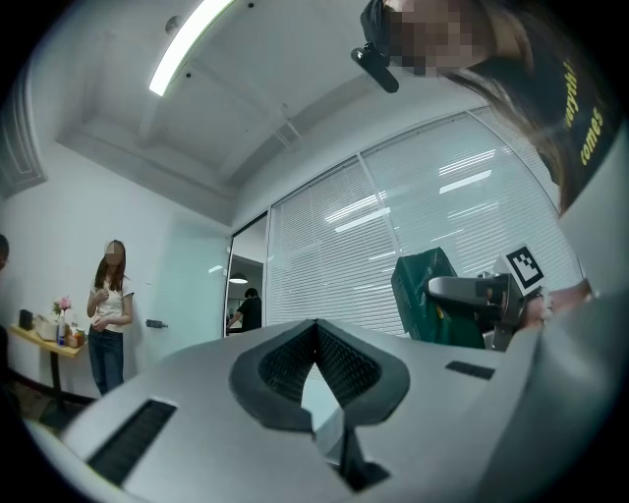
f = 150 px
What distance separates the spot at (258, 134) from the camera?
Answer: Around 1.72 metres.
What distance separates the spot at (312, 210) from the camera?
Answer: Around 1.30 metres.
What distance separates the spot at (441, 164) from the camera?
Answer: Around 0.74 metres.
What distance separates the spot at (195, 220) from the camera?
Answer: Around 1.69 metres.
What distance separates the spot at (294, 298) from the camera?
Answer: Around 1.10 metres.
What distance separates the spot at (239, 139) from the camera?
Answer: Around 1.77 metres.
